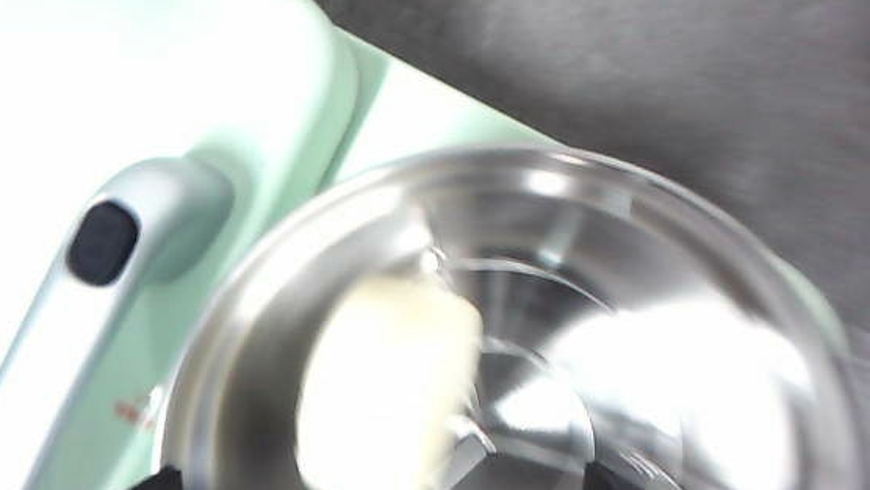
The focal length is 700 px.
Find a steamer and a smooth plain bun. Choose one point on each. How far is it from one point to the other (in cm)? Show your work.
Steamer: at (495, 432), depth ≈ 20.3 cm
Smooth plain bun: at (385, 392), depth ≈ 17.6 cm
Gap in the image plane ≈ 3.5 cm
Depth gap = 20.3 - 17.6 = 2.7 cm
Total distance = √(gap in the image plane² + depth gap²) = √(3.5² + 2.7²) = 4.4 cm
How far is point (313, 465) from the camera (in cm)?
18.5
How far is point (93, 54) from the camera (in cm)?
21.1
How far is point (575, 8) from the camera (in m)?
0.284
